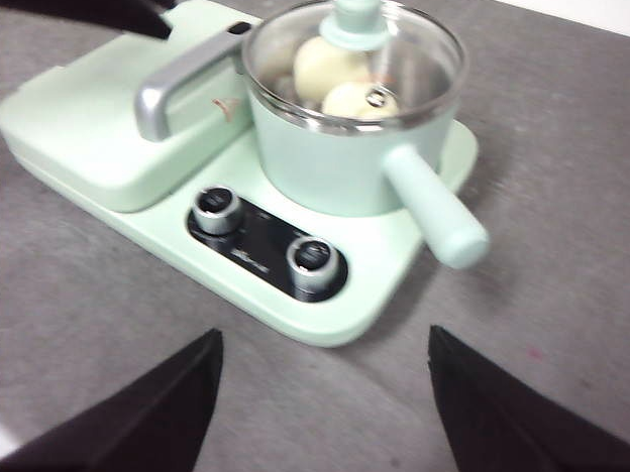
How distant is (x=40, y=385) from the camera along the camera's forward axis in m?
0.324

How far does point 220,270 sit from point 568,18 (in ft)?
2.096

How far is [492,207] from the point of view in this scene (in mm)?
427

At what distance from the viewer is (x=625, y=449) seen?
0.068 m

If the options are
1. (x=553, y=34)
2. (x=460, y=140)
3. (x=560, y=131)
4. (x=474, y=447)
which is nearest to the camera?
(x=474, y=447)

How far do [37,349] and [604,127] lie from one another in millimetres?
582

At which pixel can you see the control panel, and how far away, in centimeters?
(263, 241), 33.2 centimeters

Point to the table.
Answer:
(558, 194)

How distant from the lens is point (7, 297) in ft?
1.210

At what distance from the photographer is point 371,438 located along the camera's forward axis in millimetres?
302

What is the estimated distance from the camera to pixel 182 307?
14.28 inches

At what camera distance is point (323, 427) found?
1.004 feet

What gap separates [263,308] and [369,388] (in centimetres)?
9.7

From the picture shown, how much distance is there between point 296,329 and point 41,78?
0.327 m

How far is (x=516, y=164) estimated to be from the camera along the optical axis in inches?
18.20

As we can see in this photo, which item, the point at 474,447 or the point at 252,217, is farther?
the point at 252,217

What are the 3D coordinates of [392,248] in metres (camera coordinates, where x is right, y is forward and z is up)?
(0.056, 0.329, -0.009)

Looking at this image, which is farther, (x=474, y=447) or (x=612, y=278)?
(x=612, y=278)

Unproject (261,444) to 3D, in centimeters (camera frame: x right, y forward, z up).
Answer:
(-3.4, 30.0, -13.6)
